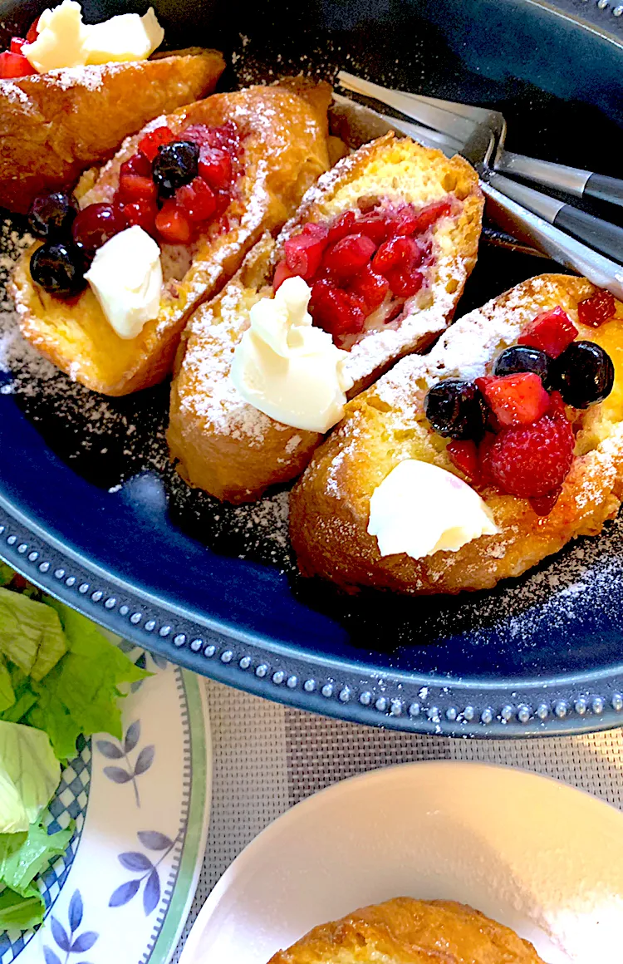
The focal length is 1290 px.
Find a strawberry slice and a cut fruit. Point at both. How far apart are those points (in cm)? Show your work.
Strawberry slice: at (515, 397), depth: about 26.8 cm
Cut fruit: at (550, 332), depth: about 28.0 cm
Offset across the image: about 1.8 cm
Depth offset = 28.0 - 26.8 = 1.2 cm
Total distance = sqrt(offset across the image^2 + depth offset^2) = sqrt(1.8^2 + 1.2^2) = 2.2 cm
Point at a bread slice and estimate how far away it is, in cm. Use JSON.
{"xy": [219, 325], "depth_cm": 30.0}
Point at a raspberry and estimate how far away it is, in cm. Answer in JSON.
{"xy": [531, 457], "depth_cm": 26.9}
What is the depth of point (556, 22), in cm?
30.1
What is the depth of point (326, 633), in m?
0.292
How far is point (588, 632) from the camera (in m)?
0.289
